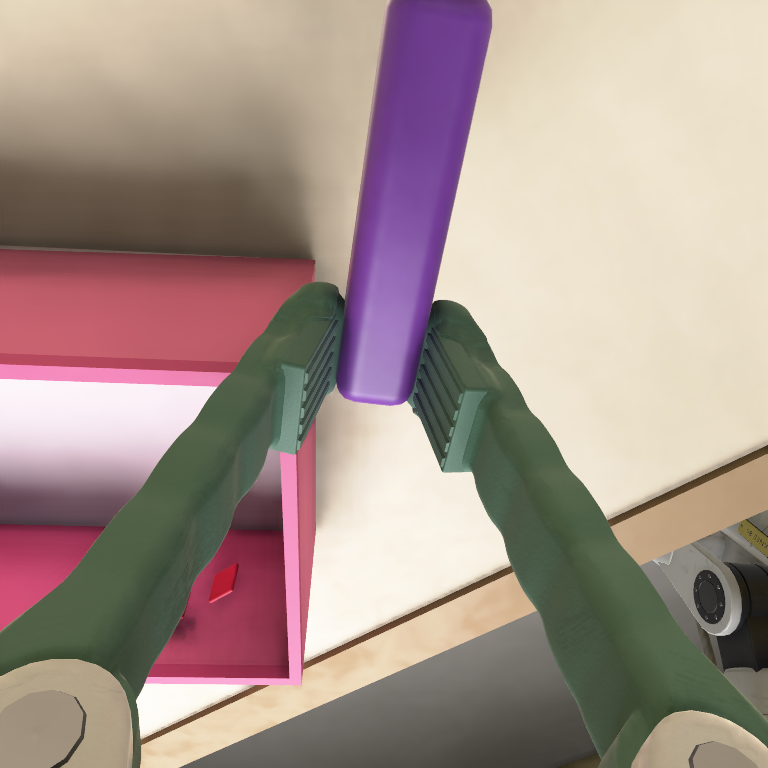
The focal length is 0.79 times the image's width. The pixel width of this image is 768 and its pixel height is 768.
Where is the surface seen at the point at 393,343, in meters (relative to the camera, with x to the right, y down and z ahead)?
(0.002, -0.010, 0.157)

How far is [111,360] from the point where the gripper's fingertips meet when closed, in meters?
0.079

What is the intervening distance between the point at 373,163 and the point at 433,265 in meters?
0.027

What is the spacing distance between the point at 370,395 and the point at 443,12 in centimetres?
9.0

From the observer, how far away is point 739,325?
10.98 inches

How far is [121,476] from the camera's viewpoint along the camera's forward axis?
314mm

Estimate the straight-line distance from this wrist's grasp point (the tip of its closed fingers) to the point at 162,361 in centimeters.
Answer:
6.5

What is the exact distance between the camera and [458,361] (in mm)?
149

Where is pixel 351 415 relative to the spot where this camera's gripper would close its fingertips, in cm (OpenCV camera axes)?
(-1.4, 2.7, 12.5)

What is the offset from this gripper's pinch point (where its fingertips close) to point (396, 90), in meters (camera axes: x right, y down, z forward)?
(0.005, -0.049, -0.050)

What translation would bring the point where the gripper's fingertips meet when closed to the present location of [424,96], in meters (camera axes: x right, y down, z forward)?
(0.010, -0.048, -0.049)

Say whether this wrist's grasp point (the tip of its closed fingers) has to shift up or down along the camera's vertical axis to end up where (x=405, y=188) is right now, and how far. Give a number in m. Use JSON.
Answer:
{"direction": "up", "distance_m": 0.032}

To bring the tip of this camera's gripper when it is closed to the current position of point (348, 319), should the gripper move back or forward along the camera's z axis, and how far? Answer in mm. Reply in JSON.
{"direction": "back", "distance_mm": 20}

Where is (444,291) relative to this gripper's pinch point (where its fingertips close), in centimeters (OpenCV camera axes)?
(2.8, -2.9, 9.0)

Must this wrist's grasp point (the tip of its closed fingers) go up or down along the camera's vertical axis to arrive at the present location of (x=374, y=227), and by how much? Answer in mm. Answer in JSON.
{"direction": "up", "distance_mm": 25}

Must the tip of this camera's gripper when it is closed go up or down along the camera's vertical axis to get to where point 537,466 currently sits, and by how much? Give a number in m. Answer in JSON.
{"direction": "down", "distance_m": 0.028}

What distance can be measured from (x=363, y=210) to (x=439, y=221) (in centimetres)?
1.8

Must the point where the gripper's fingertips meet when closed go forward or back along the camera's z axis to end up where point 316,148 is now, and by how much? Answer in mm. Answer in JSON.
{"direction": "forward", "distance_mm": 56}

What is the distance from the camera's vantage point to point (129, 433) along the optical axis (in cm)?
29.9

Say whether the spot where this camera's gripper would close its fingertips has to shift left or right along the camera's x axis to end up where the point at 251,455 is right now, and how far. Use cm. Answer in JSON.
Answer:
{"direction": "left", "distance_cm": 2.5}
